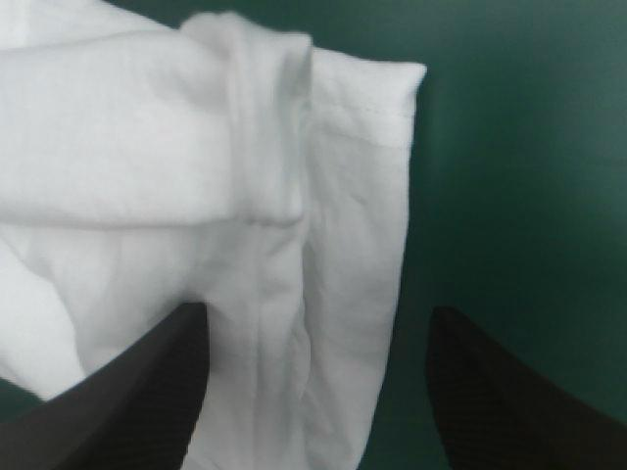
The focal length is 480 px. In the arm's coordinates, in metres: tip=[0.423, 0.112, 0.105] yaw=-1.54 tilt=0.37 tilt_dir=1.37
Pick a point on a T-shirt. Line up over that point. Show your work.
T-shirt: pixel (147, 146)
Where the gripper would land: (338, 310)
Offset right in the image ~ -0.033 m
Offset up in the image ~ 0.049 m
Image right, in the arm's axes = (cos(yaw), sin(yaw)) = (cos(-1.54), sin(-1.54)) = (0.031, -1.000)
Image up, in the arm's axes = (-sin(yaw), cos(yaw)) = (1.000, 0.031)
Move = offset right * image right + offset up * image up = -0.033 * (0.031, -1.000) + 0.049 * (1.000, 0.031) = (0.048, 0.035) m
New position = tip + move = (0.423, 0.112) + (0.048, 0.035) = (0.471, 0.147) m
Length of the move = sqrt(0.048**2 + 0.035**2) = 0.059 m
Lined up before moving (within 0.02 m)? 0.059 >= 0.02, so no
